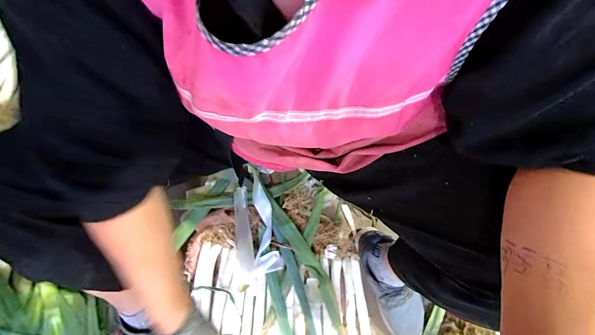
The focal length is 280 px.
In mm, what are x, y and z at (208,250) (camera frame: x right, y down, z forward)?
(-193, 180, 613)

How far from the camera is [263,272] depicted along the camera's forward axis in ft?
2.06

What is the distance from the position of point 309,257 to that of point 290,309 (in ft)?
0.38

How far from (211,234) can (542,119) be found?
0.58 meters

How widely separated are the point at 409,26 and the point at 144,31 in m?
0.20

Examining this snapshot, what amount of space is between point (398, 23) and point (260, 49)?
0.314ft

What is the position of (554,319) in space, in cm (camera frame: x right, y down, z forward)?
(15.9, 9.4, 17.4)

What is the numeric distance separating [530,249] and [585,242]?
30 millimetres

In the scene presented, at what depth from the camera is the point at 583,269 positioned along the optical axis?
18.1 cm

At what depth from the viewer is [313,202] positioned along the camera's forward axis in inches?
27.31

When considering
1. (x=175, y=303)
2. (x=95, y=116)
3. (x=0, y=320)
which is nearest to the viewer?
(x=95, y=116)

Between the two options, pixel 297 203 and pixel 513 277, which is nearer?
pixel 513 277

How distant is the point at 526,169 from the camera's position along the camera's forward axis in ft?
0.78

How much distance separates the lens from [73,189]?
0.26m

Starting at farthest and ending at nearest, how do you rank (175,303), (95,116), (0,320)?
(0,320), (175,303), (95,116)

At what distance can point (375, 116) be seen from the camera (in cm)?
26.4

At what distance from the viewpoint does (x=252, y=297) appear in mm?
619

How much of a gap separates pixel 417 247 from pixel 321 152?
161mm

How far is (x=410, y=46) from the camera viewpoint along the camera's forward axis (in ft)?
0.66

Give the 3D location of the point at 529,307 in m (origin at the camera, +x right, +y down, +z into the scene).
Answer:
(0.152, 0.092, 0.185)

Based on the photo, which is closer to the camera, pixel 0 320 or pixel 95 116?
pixel 95 116

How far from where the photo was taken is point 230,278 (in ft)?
2.00

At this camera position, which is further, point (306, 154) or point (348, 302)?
point (348, 302)
